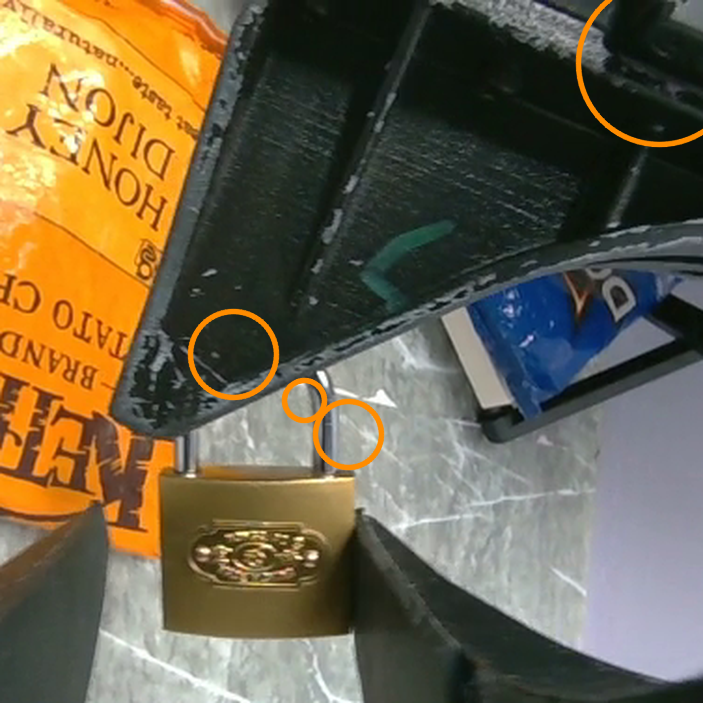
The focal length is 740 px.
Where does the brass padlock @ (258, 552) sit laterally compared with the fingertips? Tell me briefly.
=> 7 millimeters right, roughly.
